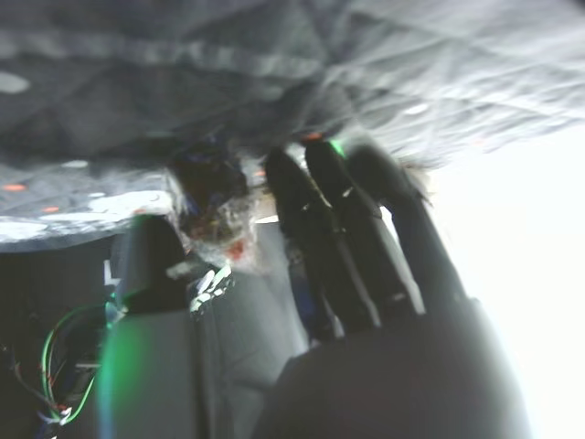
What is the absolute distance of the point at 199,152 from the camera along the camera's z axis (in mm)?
103
